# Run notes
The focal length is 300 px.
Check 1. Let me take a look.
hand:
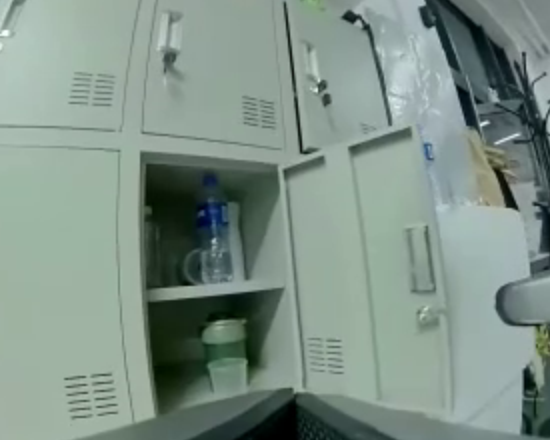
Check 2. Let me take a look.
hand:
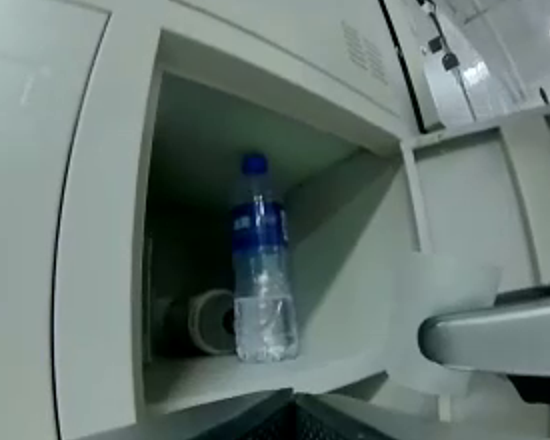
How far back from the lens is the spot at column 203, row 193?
~45.9 cm.

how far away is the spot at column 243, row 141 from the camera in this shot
~33.2 cm.

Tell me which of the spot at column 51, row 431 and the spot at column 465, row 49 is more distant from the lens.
The spot at column 465, row 49.

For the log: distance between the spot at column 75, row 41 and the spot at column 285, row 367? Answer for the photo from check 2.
~27.4 cm.

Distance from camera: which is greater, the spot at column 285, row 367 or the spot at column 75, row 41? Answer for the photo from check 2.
The spot at column 285, row 367.

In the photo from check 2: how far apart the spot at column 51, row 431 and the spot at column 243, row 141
~30.2 cm.

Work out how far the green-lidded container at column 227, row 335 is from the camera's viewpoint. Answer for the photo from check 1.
~53.8 cm.

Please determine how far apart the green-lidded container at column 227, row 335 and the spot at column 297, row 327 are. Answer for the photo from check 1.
~13.6 cm.

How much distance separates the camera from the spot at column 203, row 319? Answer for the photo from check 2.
~36.4 cm.

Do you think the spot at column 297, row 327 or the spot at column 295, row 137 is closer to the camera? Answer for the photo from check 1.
The spot at column 297, row 327.

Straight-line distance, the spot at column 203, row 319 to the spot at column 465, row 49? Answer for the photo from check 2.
~95.9 cm.

